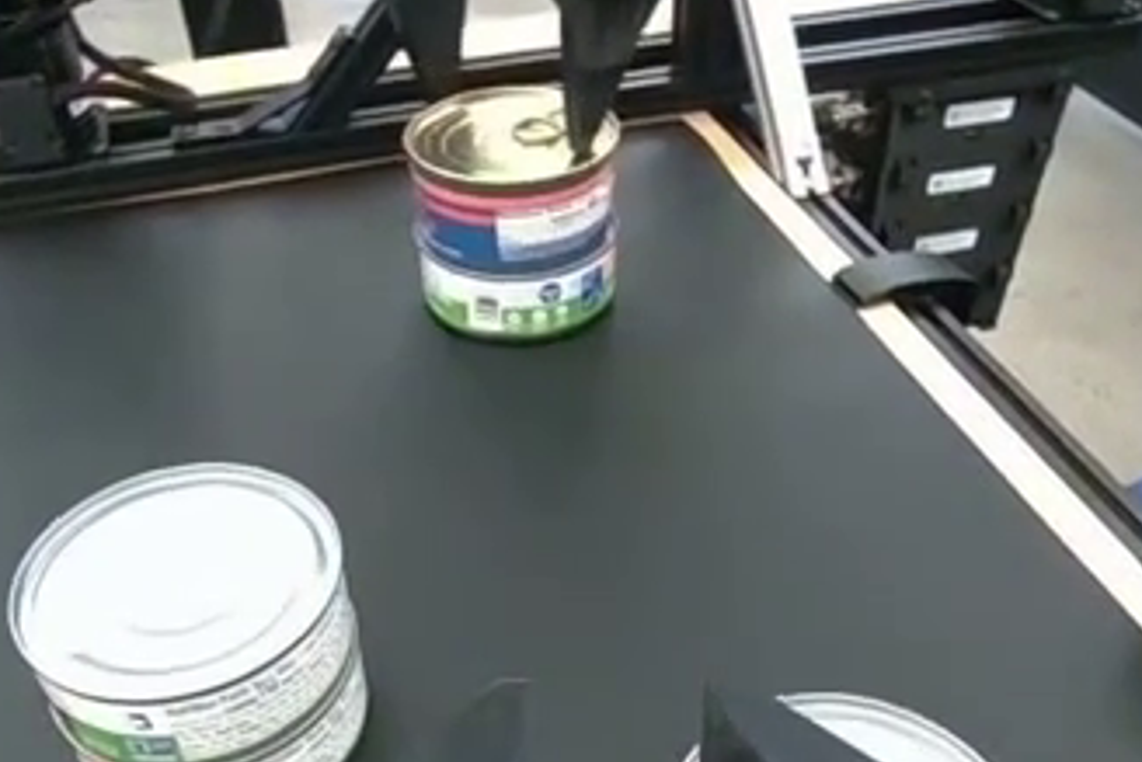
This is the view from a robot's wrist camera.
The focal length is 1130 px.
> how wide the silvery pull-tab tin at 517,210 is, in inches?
Approximately 3.1 inches.
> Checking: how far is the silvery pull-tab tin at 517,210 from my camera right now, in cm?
Approximately 43.4 centimeters.
